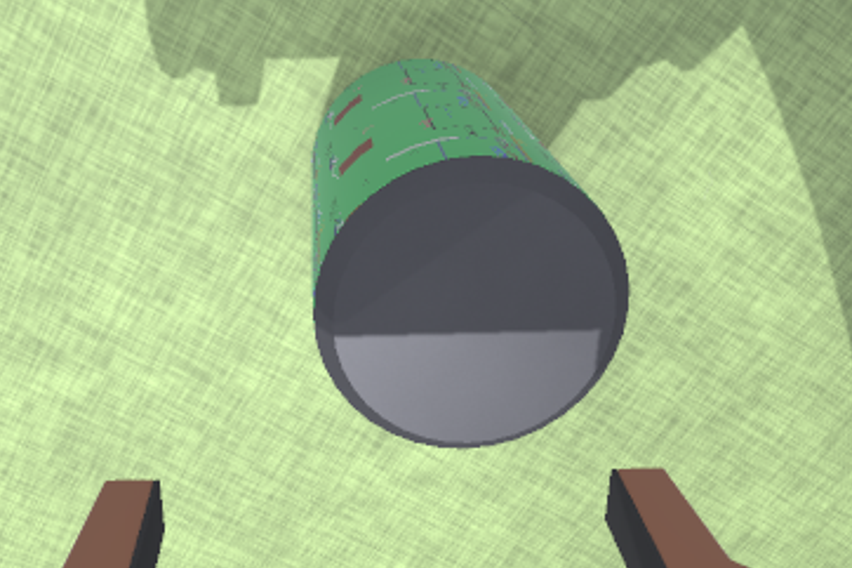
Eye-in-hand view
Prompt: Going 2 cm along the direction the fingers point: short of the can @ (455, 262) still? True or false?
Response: True.

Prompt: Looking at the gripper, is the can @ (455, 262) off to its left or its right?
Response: Right.

